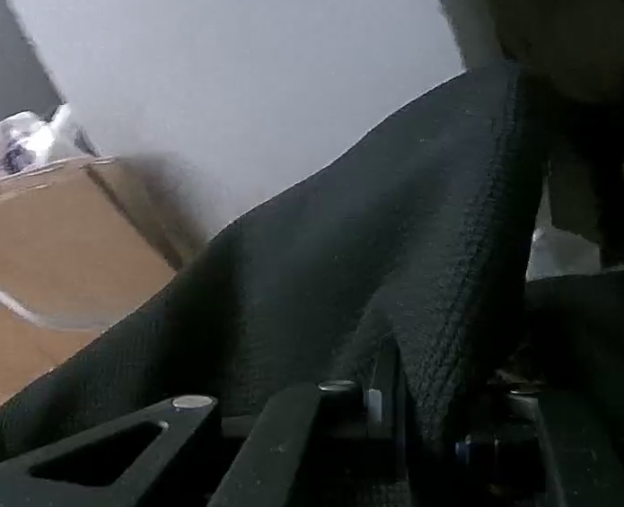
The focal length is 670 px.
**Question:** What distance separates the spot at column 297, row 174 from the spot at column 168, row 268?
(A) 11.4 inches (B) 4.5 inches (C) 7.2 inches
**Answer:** B

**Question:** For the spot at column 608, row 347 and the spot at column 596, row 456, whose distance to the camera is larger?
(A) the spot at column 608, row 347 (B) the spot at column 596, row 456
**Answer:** A

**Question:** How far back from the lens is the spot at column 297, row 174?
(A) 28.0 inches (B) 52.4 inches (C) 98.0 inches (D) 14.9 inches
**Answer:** D

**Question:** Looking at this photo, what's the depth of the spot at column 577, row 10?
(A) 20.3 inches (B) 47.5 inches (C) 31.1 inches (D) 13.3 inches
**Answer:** A

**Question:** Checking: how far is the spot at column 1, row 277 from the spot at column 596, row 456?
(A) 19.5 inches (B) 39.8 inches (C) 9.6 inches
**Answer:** A

